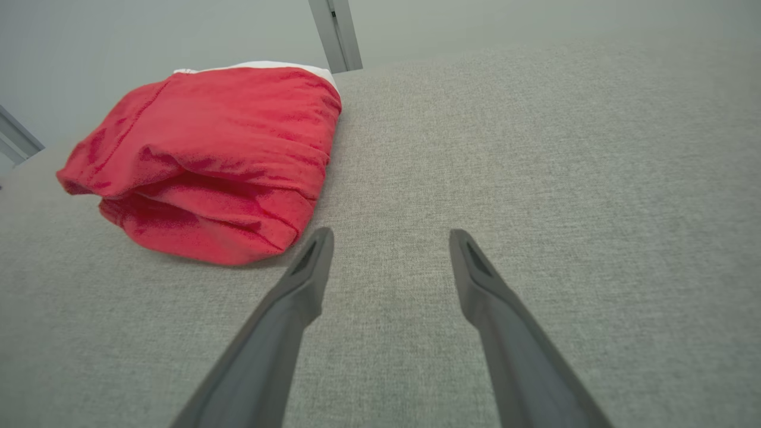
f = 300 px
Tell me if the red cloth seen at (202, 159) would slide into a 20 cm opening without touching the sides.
yes
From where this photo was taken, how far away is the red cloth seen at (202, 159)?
155 mm, roughly.
